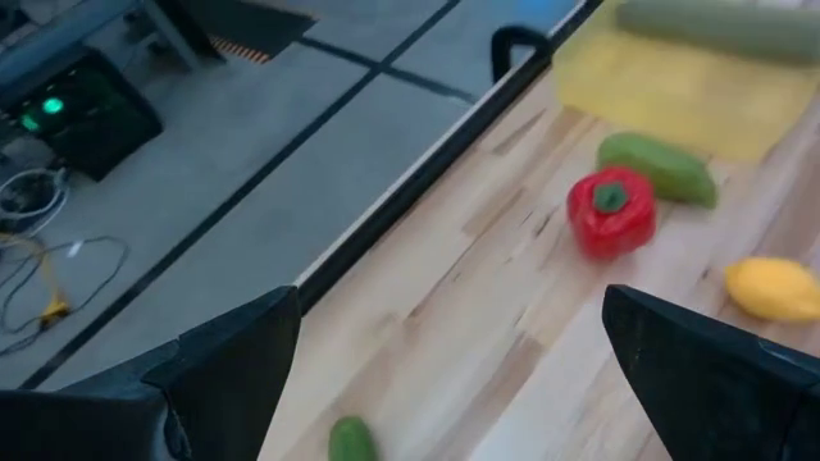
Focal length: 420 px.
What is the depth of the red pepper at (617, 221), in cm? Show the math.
Real span ≈ 7.9 cm
Edge pixels: (598, 171), (629, 251)
Span in pixels = √((629 − 598)² + (251 − 171)²) = 86 px
Distance from the camera = focal length × real span ÷ span in pixels = 420 × 7.9 ÷ 86 = 38.6 cm
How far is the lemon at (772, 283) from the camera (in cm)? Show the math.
Real span ≈ 5.0 cm
Edge pixels: (772, 259), (772, 319)
Span in pixels = 319 − 259 = 60 px
Distance from the camera = focal length × real span ÷ span in pixels = 420 × 5.0 ÷ 60 = 35.0 cm
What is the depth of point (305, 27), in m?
2.716
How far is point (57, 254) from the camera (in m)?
2.043
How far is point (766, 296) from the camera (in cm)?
33.4
